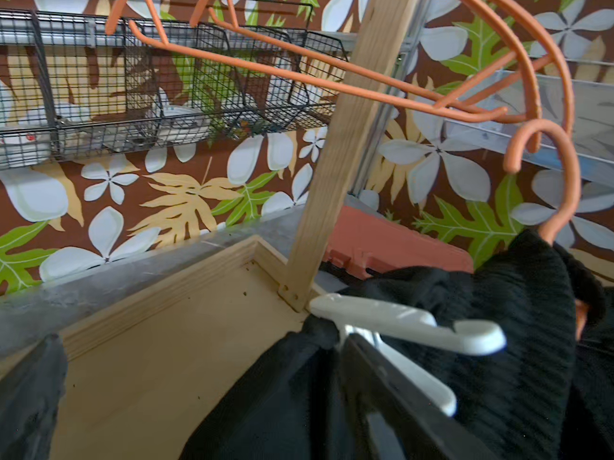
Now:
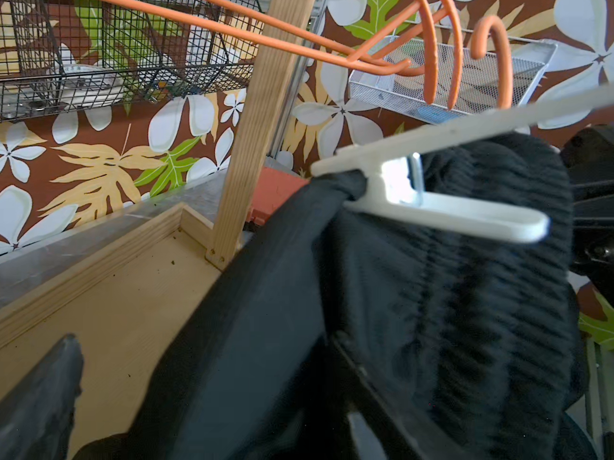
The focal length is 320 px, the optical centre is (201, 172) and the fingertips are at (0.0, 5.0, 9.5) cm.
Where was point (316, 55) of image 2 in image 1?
[398, 102]
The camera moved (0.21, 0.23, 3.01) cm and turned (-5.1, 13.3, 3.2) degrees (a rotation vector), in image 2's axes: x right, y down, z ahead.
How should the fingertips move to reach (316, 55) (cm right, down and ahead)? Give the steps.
Same point in image 1: (398, 102)
Lens distortion: small, but non-square pixels can throw off triangulation
Depth by eye ≈ 25.5 cm
Right of the camera ≈ 9.1 cm
Down from the camera ≈ -8.8 cm
Offset = (right, down, depth) − fingertips = (9.1, -8.8, 25.5) − (0.0, 5.0, 9.5) = (9.1, -13.8, 16.0) cm
Between the fingers? no
